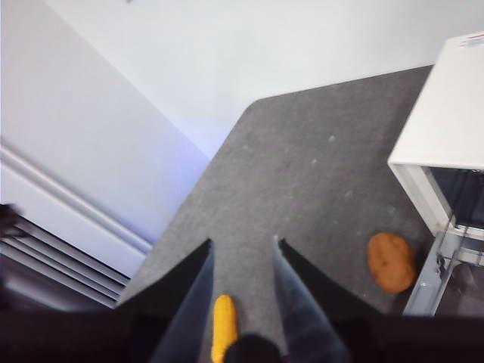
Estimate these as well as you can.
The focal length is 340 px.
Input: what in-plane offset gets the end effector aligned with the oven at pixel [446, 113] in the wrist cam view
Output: That's 8.4 in right and 0.2 in up.
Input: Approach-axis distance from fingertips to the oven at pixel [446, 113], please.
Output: 9.9 in ahead.
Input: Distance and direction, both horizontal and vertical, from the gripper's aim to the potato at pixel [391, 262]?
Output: The move is 7.6 in right and 7.8 in down.
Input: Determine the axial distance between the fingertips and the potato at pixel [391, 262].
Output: Still 10.8 in.
